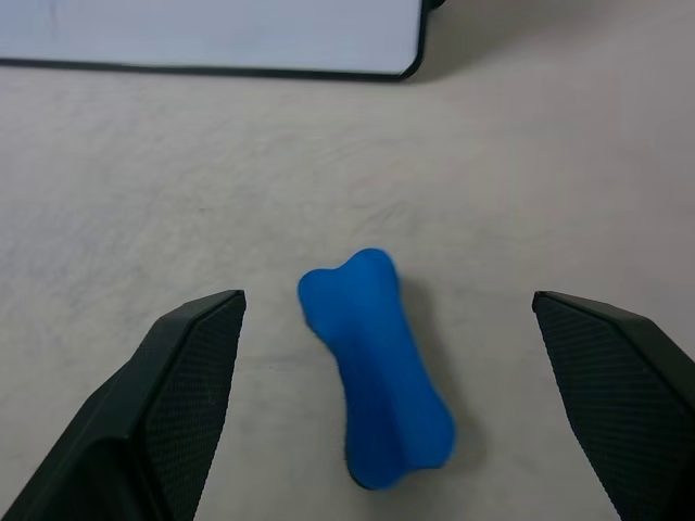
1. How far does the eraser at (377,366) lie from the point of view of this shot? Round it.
0.13 metres
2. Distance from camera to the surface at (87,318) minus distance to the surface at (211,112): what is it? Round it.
-0.06 metres
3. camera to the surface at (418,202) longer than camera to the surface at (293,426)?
yes
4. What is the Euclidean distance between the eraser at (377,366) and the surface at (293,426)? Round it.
0.03 metres
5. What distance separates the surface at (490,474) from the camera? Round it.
0.12 metres
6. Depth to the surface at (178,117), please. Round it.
0.22 metres
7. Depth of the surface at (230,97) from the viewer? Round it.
0.23 metres
